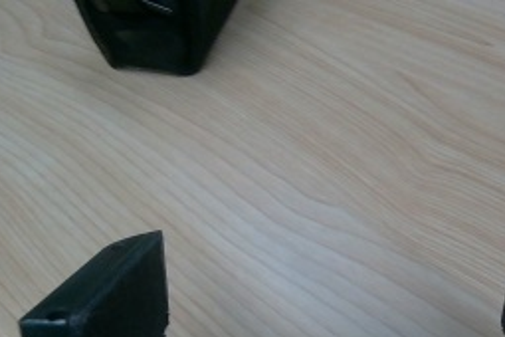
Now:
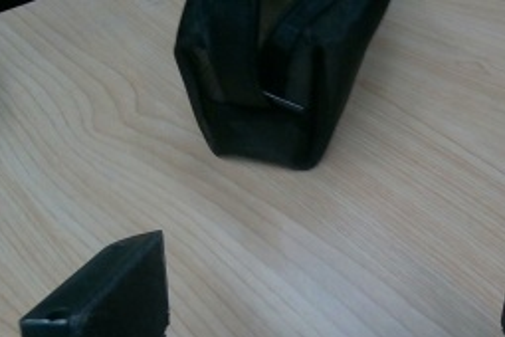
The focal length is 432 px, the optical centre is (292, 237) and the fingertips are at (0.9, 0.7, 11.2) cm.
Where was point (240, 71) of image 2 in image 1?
out of view
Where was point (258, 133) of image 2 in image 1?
[143, 43]
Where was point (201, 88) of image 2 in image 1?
[88, 2]
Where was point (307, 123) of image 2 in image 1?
[182, 28]
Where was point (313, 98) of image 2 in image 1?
[182, 2]
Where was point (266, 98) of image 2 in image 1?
[140, 3]
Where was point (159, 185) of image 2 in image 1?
[59, 92]
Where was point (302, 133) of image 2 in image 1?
[180, 40]
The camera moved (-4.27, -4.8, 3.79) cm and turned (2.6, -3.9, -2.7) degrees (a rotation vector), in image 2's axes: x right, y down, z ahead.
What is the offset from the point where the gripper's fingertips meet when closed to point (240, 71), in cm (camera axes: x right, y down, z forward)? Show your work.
In image 1: out of view, so can't triangulate
Depth by eye ≈ 16.3 cm
Right of the camera = (x − centre x) × depth / focal length = (240 − 292) × 16.3 / 432 = -2.0 cm
Down from the camera = (y − centre y) × depth / focal length = (71 − 237) × 16.3 / 432 = -6.3 cm
Offset = (right, down, depth) − fingertips = (-2.0, -6.3, 16.3) − (0.9, 0.7, 11.2) = (-2.9, -7.0, 5.1) cm
Between the fingers? no
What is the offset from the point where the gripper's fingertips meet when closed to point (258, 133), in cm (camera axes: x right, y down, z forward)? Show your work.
In image 1: (143, 43)
Lens distortion: small
With the camera's turn undone = (143, 43) rotated by (-2.6, 3.9, 2.7) degrees = (186, 64)
Shift in x = 186 − 258 = -72 px
Pixels from centre = 186 − 292 = -106 px
Depth = (focal length × move right − pixels from centre × move ahead) / shift = (432 × (-4.27) − (-106) × 3.79) / (-72) = (-1844.64 − (-401.74)) / (-72) = -1442.9 / (-72) = 20.0 cm
Right of the camera = (x − centre x) × depth / focal length = (258 − 292) × 20.0 / 432 = -1.6 cm
Down from the camera = (y − centre y) × depth / focal length = (133 − 237) × 20.0 / 432 = -4.8 cm
Offset = (right, down, depth) − fingertips = (-1.6, -4.8, 20.0) − (0.9, 0.7, 11.2) = (-2.5, -5.5, 8.8) cm
Between the fingers? no
